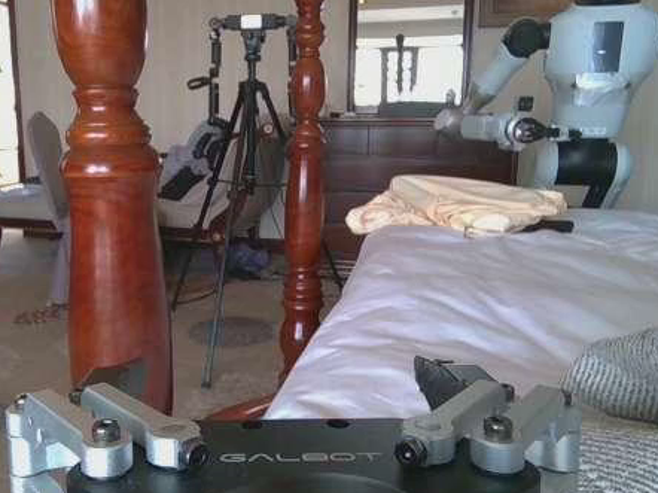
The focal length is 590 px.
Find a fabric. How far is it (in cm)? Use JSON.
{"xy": [475, 207], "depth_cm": 134.0}
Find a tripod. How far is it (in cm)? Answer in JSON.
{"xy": [243, 122], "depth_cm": 221.5}
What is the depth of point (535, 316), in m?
0.715
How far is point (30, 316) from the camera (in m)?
2.595
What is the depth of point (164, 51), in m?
3.878
